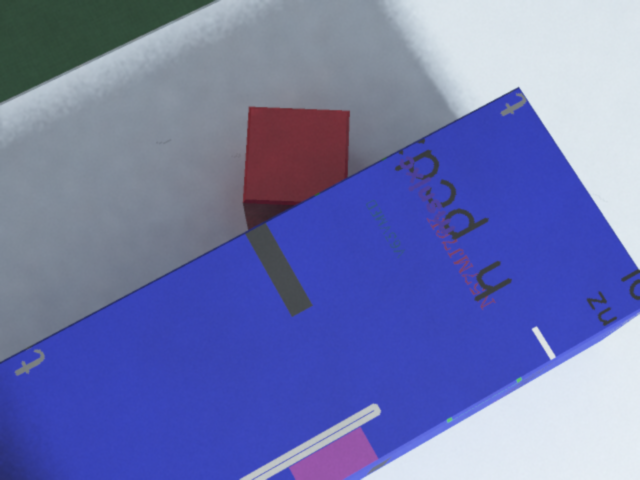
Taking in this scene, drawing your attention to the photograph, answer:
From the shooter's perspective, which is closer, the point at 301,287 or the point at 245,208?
the point at 301,287

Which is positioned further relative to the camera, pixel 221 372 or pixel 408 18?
pixel 408 18

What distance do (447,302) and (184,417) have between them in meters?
0.082

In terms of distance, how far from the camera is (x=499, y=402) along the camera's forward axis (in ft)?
1.227

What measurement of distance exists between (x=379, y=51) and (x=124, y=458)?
0.187 m

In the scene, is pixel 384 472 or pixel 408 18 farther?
pixel 408 18

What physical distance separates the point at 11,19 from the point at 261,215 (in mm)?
806

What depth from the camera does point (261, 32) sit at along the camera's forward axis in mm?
411

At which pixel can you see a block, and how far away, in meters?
(291, 157), 0.361 meters

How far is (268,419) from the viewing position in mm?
305

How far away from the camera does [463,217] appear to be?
321 mm

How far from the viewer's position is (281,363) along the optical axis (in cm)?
30.9

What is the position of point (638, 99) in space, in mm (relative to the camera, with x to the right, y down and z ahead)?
(119, -52, 405)

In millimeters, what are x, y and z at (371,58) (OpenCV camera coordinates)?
(19, -68, 408)

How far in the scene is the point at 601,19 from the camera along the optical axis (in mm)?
413

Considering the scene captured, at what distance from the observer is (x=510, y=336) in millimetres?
312

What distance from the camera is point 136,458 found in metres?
0.302

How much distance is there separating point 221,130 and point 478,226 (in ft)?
0.396
